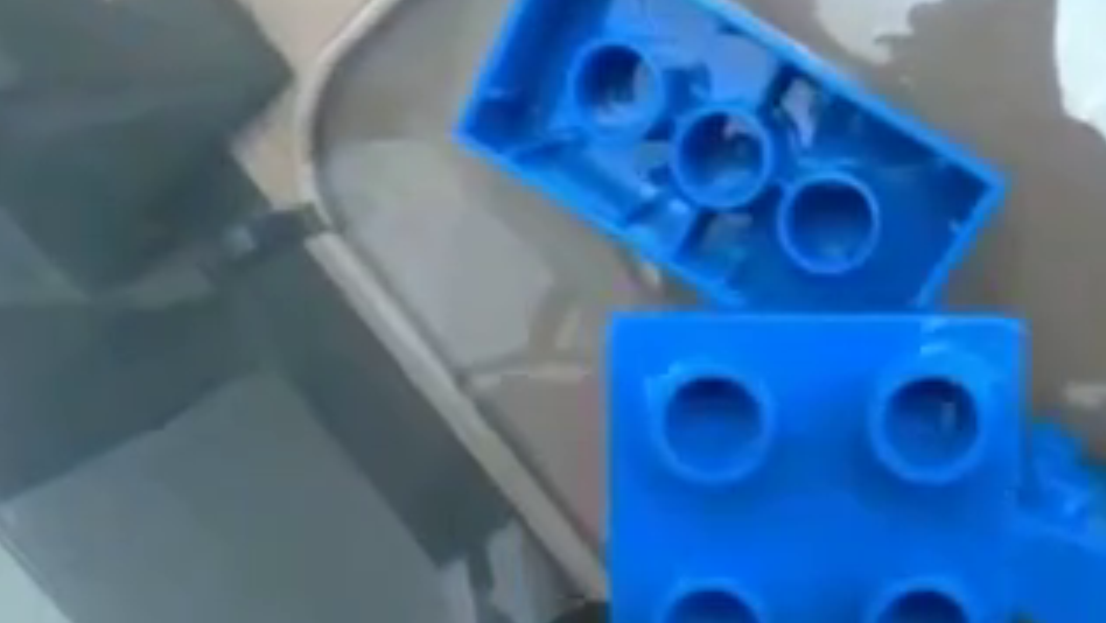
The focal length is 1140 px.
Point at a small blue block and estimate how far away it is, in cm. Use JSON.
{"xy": [677, 124], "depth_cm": 14.7}
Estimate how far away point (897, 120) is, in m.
0.14
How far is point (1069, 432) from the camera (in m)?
0.17
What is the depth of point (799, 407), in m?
0.08
